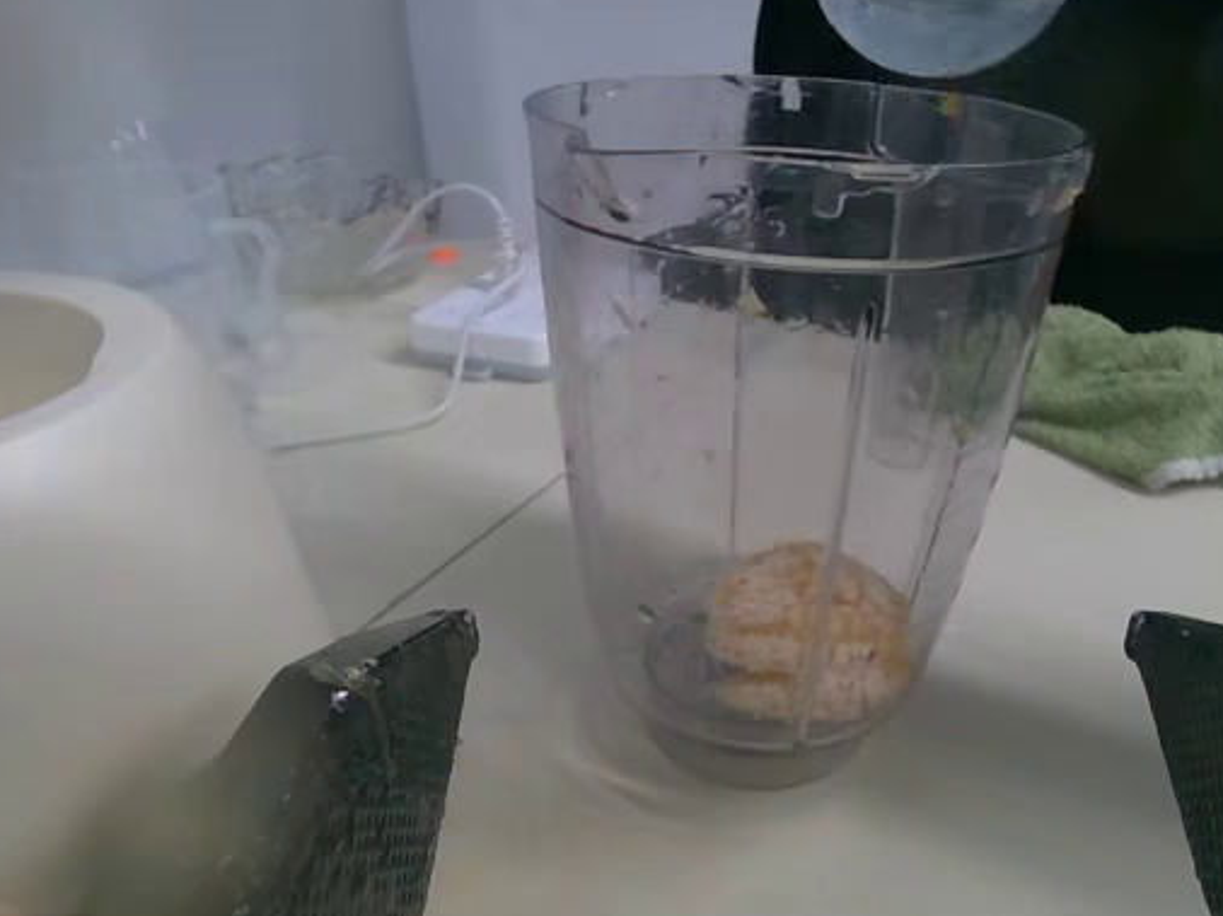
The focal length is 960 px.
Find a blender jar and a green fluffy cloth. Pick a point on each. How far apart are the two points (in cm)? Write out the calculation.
Blender jar: at (798, 269), depth ≈ 18.3 cm
Green fluffy cloth: at (1158, 409), depth ≈ 48.0 cm
Offset in the image plane ≈ 21.3 cm
Depth offset = 48.0 − 18.3 = 29.7 cm
Total distance = √(offset in the image plane² + depth offset²) = √(21.3² + 29.7²) = 36.5 cm
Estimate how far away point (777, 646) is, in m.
0.245
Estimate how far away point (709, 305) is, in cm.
18.9
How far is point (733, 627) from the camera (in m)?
0.240
